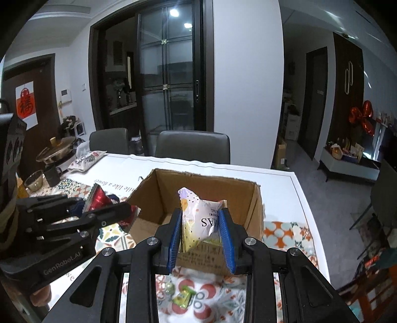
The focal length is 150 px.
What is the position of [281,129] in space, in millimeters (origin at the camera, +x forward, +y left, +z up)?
(3019, -1831, 930)

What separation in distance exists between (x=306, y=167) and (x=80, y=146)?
8.984ft

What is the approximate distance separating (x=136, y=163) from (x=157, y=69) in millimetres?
1146

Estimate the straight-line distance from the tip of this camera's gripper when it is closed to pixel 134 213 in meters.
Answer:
0.077

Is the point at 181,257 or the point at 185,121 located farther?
the point at 185,121

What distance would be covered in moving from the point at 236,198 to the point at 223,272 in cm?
15.9

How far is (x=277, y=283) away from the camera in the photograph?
0.230 m

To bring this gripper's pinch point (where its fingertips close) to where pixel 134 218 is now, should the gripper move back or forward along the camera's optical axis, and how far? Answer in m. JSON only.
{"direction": "forward", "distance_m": 0.025}

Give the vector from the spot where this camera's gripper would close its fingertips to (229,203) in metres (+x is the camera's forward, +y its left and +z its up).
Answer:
(0.206, -0.064, -0.036)

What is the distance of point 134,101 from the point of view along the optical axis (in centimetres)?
294.8

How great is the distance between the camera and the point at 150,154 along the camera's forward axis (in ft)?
5.941

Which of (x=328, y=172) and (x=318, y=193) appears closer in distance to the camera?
(x=318, y=193)

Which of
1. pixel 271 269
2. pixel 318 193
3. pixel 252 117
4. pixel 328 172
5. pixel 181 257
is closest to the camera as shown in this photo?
pixel 271 269

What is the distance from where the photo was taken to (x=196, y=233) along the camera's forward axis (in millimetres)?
96

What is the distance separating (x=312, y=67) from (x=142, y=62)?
9.876ft

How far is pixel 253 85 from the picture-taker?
1071 mm

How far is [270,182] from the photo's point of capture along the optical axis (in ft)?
1.782

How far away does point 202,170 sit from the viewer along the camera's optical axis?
24.41 inches

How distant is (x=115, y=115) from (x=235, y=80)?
1.769 meters

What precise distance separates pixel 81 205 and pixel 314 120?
10.485 ft

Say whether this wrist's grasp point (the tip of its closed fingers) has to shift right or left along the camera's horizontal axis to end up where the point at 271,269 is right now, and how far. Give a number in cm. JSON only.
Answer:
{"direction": "right", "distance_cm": 3.1}

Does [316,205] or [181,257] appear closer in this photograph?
[181,257]

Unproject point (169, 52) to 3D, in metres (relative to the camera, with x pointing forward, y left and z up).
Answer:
(1.134, 0.300, 1.144)

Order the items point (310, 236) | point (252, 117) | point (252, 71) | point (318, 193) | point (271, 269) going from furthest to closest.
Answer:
point (318, 193), point (252, 117), point (252, 71), point (310, 236), point (271, 269)

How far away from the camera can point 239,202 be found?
0.327 m

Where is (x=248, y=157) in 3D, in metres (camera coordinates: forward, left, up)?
(1.425, -0.458, 0.135)

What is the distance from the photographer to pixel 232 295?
8.78 inches
